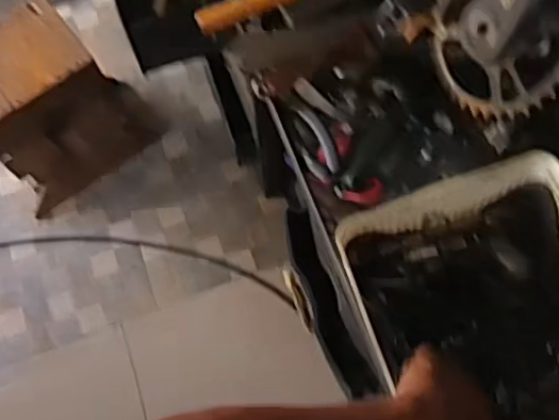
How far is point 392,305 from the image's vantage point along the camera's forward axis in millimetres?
683

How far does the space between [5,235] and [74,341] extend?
0.37 metres

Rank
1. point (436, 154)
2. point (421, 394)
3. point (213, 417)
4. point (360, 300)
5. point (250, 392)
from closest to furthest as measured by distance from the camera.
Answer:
point (213, 417)
point (421, 394)
point (360, 300)
point (436, 154)
point (250, 392)

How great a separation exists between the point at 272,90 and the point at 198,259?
93.9cm

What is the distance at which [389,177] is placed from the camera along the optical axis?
76.3 centimetres

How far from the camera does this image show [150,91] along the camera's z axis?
1862 millimetres

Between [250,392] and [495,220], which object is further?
[250,392]

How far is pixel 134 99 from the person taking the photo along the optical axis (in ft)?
6.16

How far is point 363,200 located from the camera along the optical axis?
760mm

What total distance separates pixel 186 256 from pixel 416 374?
1.18m

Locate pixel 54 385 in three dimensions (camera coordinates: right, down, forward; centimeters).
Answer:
(-55.0, 43.0, 159.0)

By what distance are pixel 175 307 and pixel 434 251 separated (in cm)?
105.7

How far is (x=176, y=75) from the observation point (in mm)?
1850

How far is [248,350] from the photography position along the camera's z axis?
161.9 centimetres

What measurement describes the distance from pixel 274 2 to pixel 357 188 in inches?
10.76

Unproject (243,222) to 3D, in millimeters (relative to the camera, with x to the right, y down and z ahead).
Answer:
(-93, 33, 1680)

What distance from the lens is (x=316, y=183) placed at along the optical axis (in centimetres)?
74.9

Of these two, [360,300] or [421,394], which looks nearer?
[421,394]

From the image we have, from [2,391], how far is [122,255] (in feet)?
1.43

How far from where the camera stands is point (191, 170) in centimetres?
172.1

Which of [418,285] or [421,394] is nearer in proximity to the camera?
[421,394]

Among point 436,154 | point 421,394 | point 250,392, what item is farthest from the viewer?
point 250,392

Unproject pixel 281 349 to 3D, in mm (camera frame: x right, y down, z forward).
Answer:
(6, 349, 1621)
